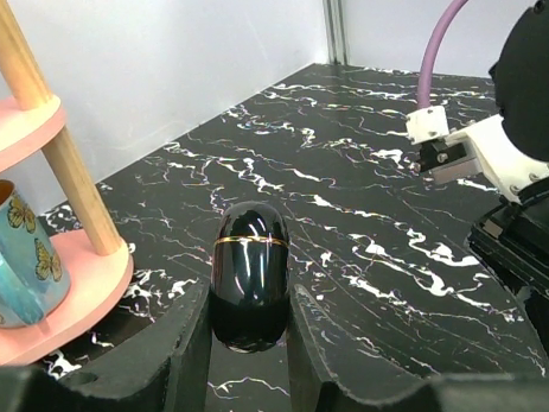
The 3D distance between the spot at pixel x=471, y=74 and the spot at pixel x=133, y=169 comes to 559 mm.
Of the spot at pixel x=238, y=215 and the spot at pixel x=471, y=74, the one sitting further away is the spot at pixel x=471, y=74.
The spot at pixel x=495, y=308 lies at roughly 370 mm from the camera.
In the real scene, the spot at pixel x=470, y=130 and the spot at pixel x=238, y=215 are separated by 184 mm, point to point.
Between the spot at pixel x=133, y=169 and the spot at pixel x=470, y=130, the one that comes first in depth is the spot at pixel x=470, y=130.
As the crow flies, the spot at pixel x=59, y=340 to the spot at pixel x=495, y=308 is 374 mm.
The spot at pixel x=1, y=265 has a depth from the camera of 340 mm.
